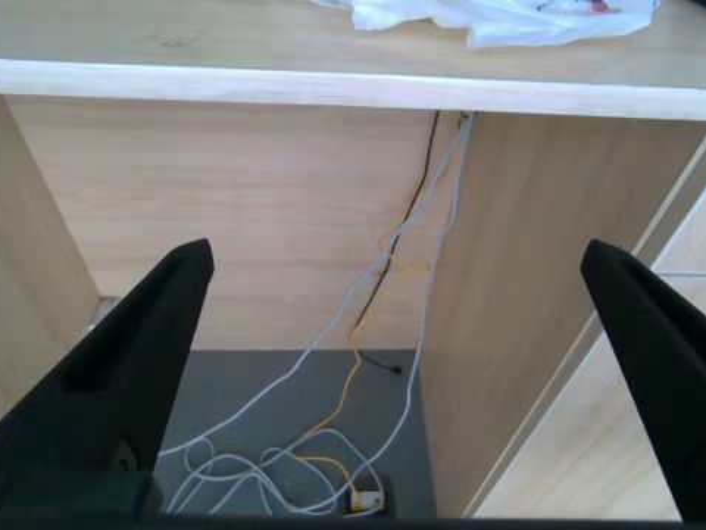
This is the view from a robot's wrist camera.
Depth comparison of the spot at (647, 255) and the spot at (218, 433): the farther is the spot at (218, 433).
The spot at (269, 258) sits 986 millimetres from the camera.
From the lens, the spot at (512, 277) is about 615 millimetres away.
The distance of the spot at (319, 28) from the spot at (128, 265) is about 855 millimetres.
The real-world distance between the spot at (512, 277) and the spot at (383, 87) is approximately 408 millimetres.
Seen from the camera, the spot at (319, 28) lies at a depth of 281 millimetres.
The spot at (647, 255) and the spot at (218, 433) sit about 946 millimetres from each other.
